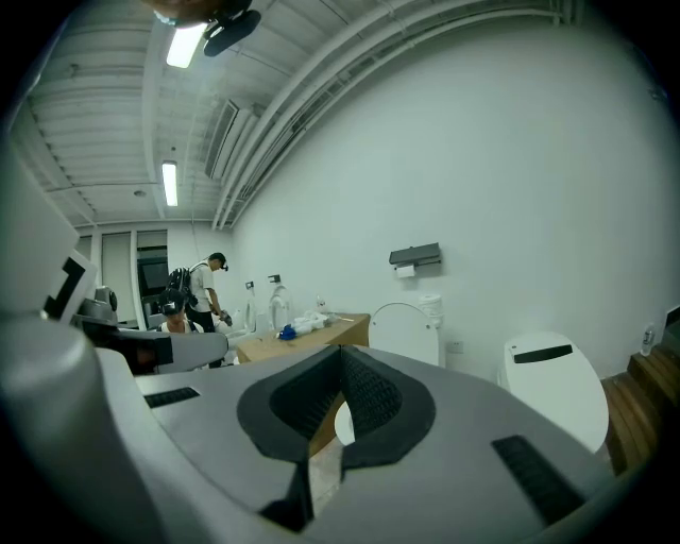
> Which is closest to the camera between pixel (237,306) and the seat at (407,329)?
The seat at (407,329).
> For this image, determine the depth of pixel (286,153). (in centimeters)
About 160.0 centimeters.
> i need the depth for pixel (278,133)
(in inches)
About 52.5 inches.
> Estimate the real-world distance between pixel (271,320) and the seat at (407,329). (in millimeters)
About 1370 millimeters.
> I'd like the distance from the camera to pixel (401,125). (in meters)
About 0.816 meters.
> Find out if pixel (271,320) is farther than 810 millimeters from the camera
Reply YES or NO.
YES.
